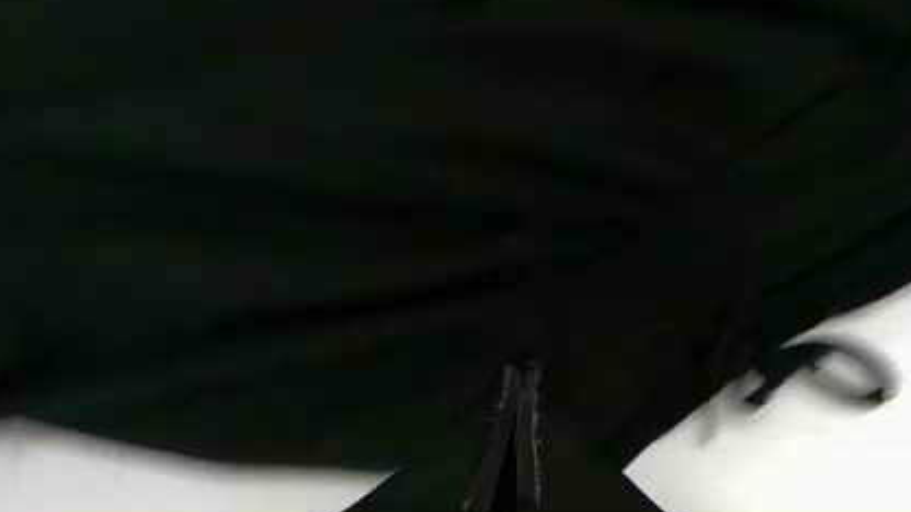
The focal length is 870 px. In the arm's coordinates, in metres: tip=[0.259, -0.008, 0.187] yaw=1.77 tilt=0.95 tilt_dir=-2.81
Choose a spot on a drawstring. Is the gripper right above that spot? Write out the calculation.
Drawstring: pixel (826, 375)
Going straight down, the gripper lands at: (623, 355)
Offset right in the image ≈ 0.068 m
Offset up in the image ≈ -0.008 m
Image right, in the arm's axes = (cos(yaw), sin(yaw)) = (cos(1.77), sin(1.77)) = (-0.198, 0.980)
Image up, in the arm's axes = (-sin(yaw), cos(yaw)) = (-0.980, -0.198)
Move = offset right × image right + offset up × image up = 0.068 × (-0.198, 0.980) + (-0.008) × (-0.980, -0.198) = (-0.006, 0.068) m
Target = tip + move = (0.259, -0.008) + (-0.006, 0.068) = (0.253, 0.060) m
Length of the move = √((-0.006)² + 0.068²) = 0.068 m
Lined up (within 0.02 m)? 0.068 ≥ 0.02, so no
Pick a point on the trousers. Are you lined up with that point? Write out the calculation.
Trousers: pixel (290, 134)
Going straight down, the gripper lands at: (623, 355)
Offset right in the image ≈ -0.122 m
Offset up in the image ≈ 0.083 m
Image right, in the arm's axes = (cos(yaw), sin(yaw)) = (cos(1.77), sin(1.77)) = (-0.198, 0.980)
Image up, in the arm's axes = (-sin(yaw), cos(yaw)) = (-0.980, -0.198)
Move = offset right × image right + offset up × image up = -0.122 × (-0.198, 0.980) + 0.083 × (-0.980, -0.198) = (-0.057, -0.136) m
Target = tip + move = (0.259, -0.008) + (-0.057, -0.136) = (0.202, -0.144) m
Length of the move = √((-0.057)² + (-0.136)²) = 0.147 m
Lined up (within 0.02 m)? 0.147 ≥ 0.02, so no
